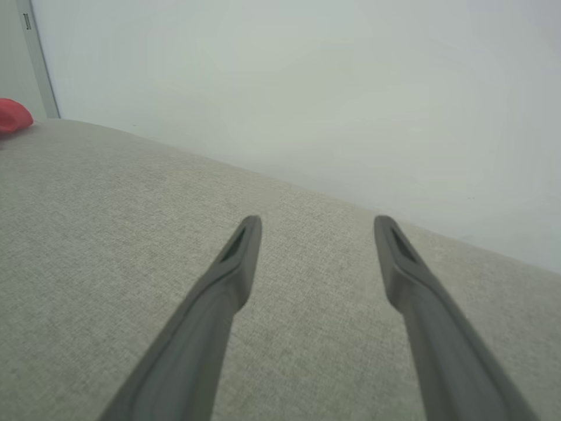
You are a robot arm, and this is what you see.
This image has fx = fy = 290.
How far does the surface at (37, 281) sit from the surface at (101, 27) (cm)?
~71.9cm
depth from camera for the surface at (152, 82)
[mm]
~652mm
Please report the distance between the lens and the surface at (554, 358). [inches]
~5.6in
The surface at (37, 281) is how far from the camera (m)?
~0.177m
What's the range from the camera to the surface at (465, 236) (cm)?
~42.6cm
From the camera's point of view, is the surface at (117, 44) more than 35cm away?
Yes
